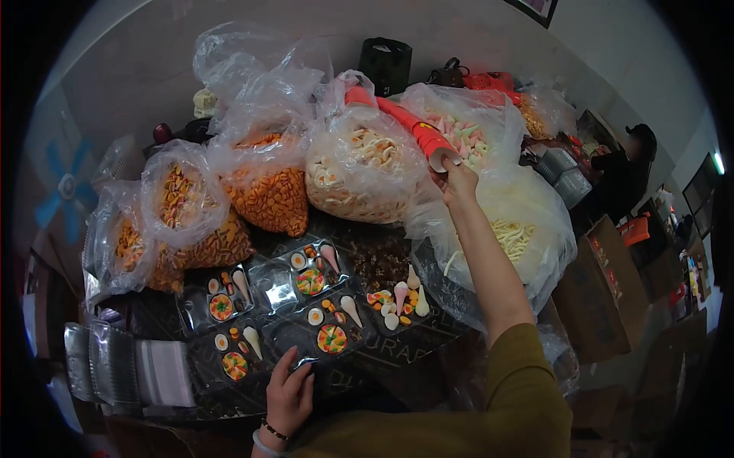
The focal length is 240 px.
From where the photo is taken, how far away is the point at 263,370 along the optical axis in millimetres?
352

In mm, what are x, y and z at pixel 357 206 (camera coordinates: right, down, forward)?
(-30, -54, 494)

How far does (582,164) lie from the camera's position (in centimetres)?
88.8

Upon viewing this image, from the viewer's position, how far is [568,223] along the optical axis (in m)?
0.491

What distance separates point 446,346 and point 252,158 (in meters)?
0.813

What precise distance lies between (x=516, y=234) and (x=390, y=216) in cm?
31.4

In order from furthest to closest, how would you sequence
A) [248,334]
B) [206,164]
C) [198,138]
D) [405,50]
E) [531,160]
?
[531,160] > [405,50] > [198,138] > [248,334] > [206,164]

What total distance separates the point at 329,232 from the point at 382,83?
0.594 meters

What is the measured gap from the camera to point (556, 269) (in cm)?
48.1

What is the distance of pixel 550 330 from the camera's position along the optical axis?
0.661 metres

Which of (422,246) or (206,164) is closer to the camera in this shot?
(206,164)

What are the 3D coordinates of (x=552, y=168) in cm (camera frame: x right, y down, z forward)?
(73.0, -25.7, 71.2)

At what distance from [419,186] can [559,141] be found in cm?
113.6

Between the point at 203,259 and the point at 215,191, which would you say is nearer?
the point at 215,191

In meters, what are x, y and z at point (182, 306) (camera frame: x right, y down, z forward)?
(-0.435, 0.171, 0.388)

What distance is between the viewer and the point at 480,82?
3.062ft

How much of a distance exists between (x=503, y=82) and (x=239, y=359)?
5.080ft

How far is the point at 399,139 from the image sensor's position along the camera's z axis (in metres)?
0.471

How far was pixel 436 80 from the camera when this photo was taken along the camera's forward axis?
845mm

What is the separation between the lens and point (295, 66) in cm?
51.2

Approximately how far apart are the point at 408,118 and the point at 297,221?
33.8 centimetres

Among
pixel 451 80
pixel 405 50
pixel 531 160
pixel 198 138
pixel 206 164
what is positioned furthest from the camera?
pixel 451 80

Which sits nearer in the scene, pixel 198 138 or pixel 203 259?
pixel 203 259
